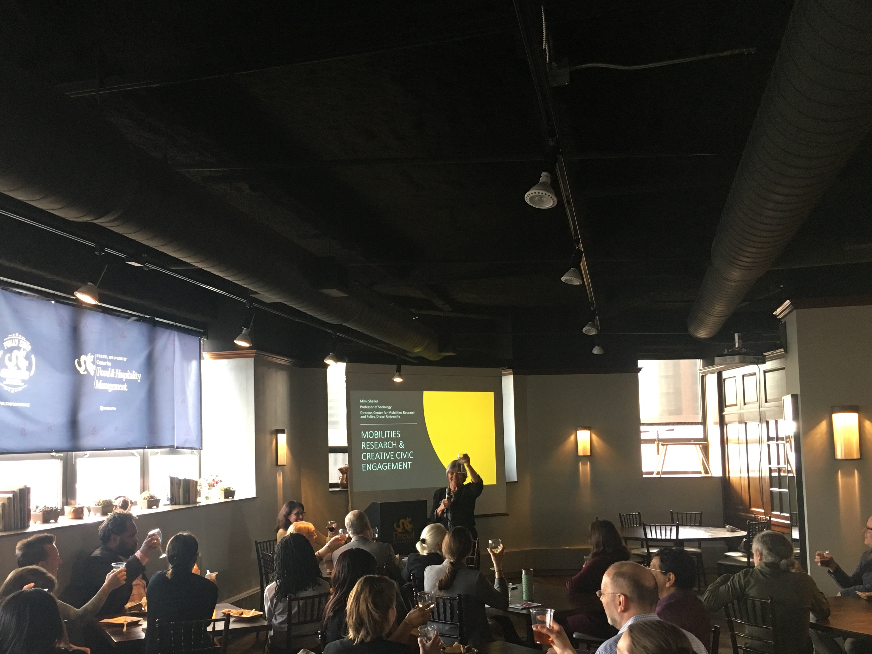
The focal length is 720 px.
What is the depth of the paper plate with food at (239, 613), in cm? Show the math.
Opposite edges: (222, 611), (261, 614)
Actual size ≈ 27.8 cm
Size in pixels = √((261 − 222)² + (614 − 611)²) = 39 px
Distance = focal length × actual size ÷ size in pixels = 720 × 27.8 ÷ 39 = 513.2 cm
